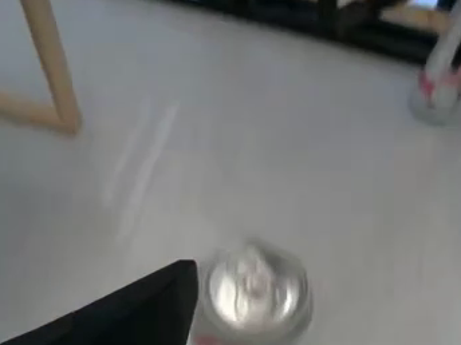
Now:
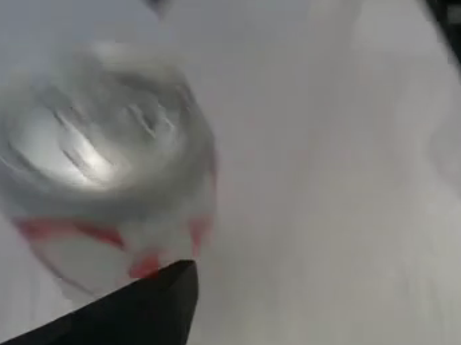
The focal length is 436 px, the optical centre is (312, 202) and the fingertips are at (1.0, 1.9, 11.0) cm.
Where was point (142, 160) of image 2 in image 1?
[268, 319]
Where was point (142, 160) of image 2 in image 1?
[268, 319]
